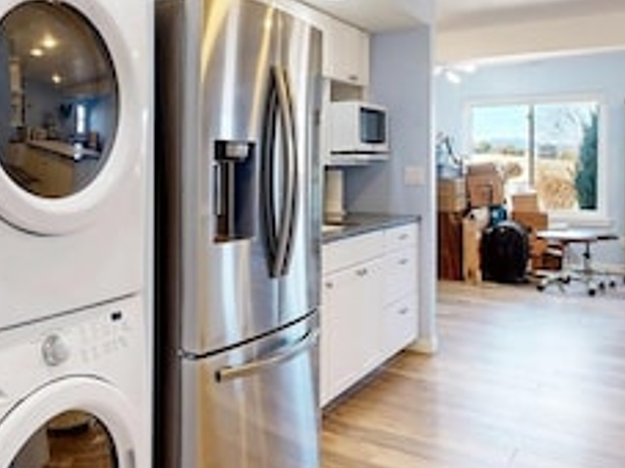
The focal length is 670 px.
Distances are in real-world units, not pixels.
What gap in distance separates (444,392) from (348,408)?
0.61 meters

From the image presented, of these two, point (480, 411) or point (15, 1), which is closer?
point (15, 1)

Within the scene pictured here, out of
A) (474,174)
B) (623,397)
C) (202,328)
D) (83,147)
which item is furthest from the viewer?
(474,174)

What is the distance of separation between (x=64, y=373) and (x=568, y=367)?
151 inches

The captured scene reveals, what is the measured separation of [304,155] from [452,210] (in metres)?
5.30

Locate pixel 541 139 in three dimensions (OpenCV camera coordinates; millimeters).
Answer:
(2347, -1127, 8638)

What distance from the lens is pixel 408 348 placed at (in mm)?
4724

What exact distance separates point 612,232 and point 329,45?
4972mm

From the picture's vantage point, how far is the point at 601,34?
5.73 metres

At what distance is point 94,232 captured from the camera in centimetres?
140

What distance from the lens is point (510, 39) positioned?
599 centimetres

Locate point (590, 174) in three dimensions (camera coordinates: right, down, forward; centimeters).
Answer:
(274, -70, 846)

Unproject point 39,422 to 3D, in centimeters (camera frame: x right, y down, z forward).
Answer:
(-54, 38, 128)

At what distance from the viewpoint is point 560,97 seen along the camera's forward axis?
27.5ft

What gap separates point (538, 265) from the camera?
8087 millimetres

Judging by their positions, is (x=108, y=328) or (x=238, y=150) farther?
(x=238, y=150)

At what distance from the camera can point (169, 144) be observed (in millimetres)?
1927

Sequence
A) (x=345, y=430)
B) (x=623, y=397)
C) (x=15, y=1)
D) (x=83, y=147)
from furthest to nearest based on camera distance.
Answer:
(x=623, y=397)
(x=345, y=430)
(x=83, y=147)
(x=15, y=1)

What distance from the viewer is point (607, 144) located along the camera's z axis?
27.2 ft

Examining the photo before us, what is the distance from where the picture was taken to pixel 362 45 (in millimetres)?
4704

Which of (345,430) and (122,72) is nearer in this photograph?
(122,72)

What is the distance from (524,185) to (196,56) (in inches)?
287

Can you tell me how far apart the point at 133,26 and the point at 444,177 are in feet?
20.8
